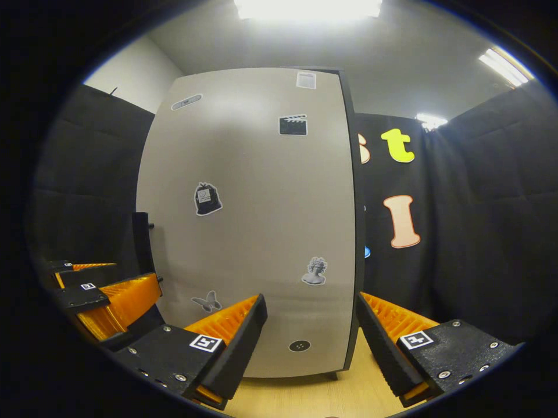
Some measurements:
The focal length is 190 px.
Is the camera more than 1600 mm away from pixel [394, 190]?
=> No.
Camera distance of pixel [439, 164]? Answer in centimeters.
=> 78.6 cm.
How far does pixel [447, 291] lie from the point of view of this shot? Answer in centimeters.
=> 55.3 cm.
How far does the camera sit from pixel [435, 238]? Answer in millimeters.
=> 716 mm.
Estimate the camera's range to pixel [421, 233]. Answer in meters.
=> 0.745 m.
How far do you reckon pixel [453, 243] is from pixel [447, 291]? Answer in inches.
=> 11.6 in.
